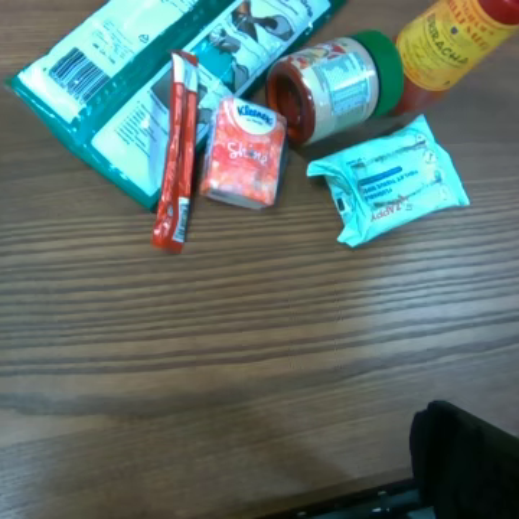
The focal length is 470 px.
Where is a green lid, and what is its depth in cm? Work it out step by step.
Location: (374, 41)
Endpoints: (371, 30), (392, 108)
Apparent size = sqrt((392 - 371)**2 + (108 - 30)**2) = 81 px
Physical size ~ 5.9 cm
Distance from the camera = focal length * physical size / apparent size = 470 * 5.9 / 81 = 34.2 cm
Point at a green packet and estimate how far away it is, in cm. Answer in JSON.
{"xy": [95, 87], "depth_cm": 34.5}
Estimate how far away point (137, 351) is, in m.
0.340
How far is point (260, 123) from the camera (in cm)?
34.9
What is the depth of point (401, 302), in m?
0.384
